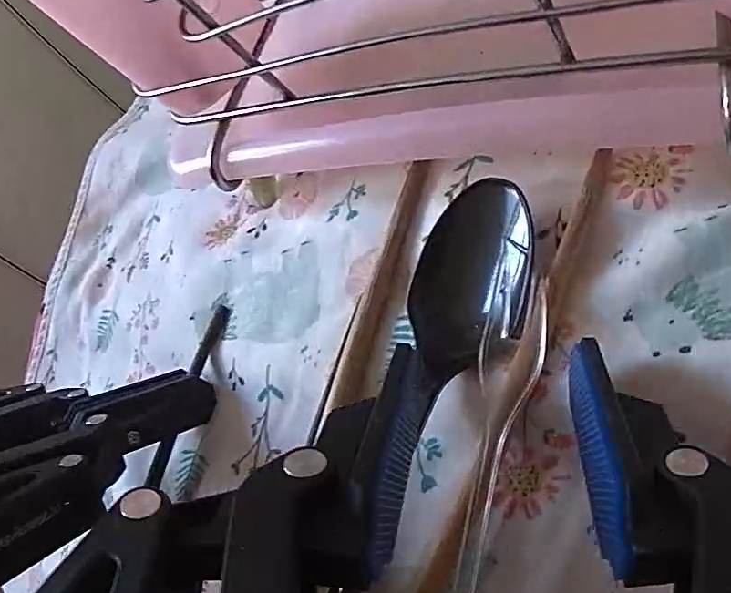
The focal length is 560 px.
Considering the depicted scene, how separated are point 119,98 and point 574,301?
1051mm

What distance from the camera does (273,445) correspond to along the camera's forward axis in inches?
7.27

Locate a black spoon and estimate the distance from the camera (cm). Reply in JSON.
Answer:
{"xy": [479, 269], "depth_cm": 14.6}

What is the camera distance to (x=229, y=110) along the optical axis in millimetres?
199

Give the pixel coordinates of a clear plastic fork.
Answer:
[507,394]

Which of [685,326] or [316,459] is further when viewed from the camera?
[685,326]

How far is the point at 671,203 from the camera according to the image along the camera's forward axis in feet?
0.44

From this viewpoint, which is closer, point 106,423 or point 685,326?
point 685,326

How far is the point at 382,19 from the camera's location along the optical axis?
16.7cm

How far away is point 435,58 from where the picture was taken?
0.15 m

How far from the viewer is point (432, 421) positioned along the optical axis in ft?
0.50

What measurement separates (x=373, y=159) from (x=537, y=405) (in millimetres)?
87

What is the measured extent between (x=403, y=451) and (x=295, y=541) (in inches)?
1.44

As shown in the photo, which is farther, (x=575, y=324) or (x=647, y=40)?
(x=575, y=324)

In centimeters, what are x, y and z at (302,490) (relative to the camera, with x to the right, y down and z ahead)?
(-1.0, 2.9, 8.1)

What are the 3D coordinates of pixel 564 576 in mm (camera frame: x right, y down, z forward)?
(44, 70, 119)

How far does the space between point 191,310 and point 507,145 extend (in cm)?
14.7

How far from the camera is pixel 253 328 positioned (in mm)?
205

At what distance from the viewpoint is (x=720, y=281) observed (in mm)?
120
